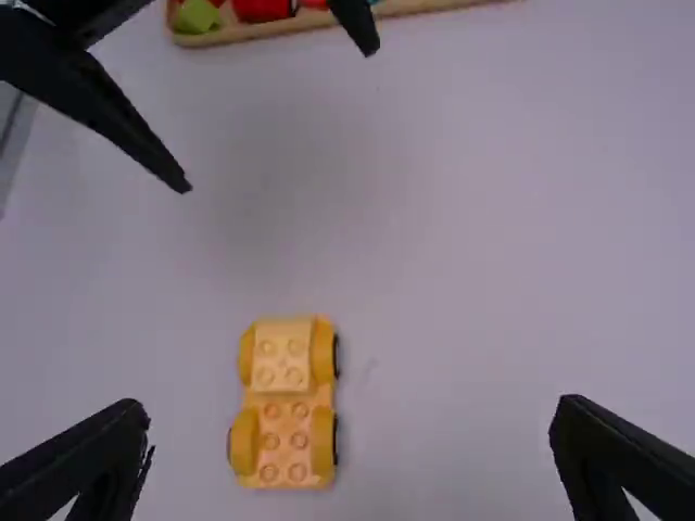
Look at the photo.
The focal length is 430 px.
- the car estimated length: 0.09 m
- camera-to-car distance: 0.24 m
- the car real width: 0.05 m
